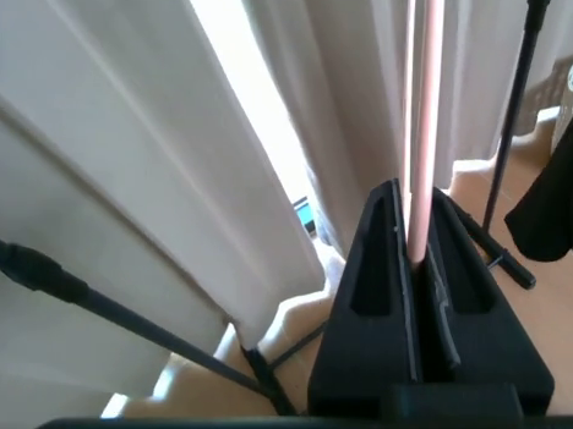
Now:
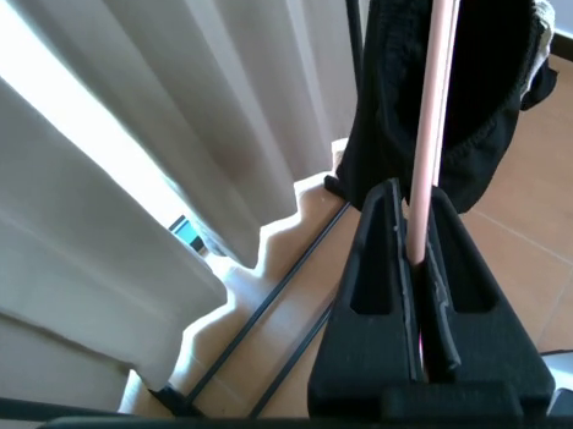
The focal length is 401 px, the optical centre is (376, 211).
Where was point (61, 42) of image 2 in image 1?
[266, 40]
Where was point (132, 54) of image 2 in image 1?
[314, 56]
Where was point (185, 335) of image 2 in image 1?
[280, 307]
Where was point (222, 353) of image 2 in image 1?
[307, 334]
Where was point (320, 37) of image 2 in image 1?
[477, 63]
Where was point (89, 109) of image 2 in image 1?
[269, 98]
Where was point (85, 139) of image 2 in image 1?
[257, 123]
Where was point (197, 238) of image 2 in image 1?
[311, 222]
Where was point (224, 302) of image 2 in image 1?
[321, 288]
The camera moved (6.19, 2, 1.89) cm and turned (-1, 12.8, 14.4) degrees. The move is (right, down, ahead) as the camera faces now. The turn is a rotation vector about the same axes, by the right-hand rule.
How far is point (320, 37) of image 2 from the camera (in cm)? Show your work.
Match in image 1: (477, 63)
Lens distortion: small
With the camera's turn undone = (477, 63) rotated by (1, -12.8, -14.4) degrees = (347, 49)
Shift in x = 347 - 320 = 27 px
Pixels from centre = 347 - 376 = -29 px
Depth = (focal length * move right - pixels from centre * move ahead) / shift = (401 * 6.19 - (-29) * 1.89) / 27 = (2482.19 - (-54.81)) / 27 = 2537 / 27 = 94.0 cm
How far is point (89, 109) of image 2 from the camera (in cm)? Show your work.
Match in image 1: (269, 98)
Lens distortion: small
With the camera's turn undone = (269, 98) rotated by (1, -12.8, -14.4) degrees = (136, 124)
Shift in x = 136 - 89 = 47 px
Pixels from centre = 136 - 376 = -240 px
Depth = (focal length * move right - pixels from centre * move ahead) / shift = (401 * 6.19 - (-240) * 1.89) / 47 = (2482.19 - (-453.6)) / 47 = 2935.79 / 47 = 62.5 cm
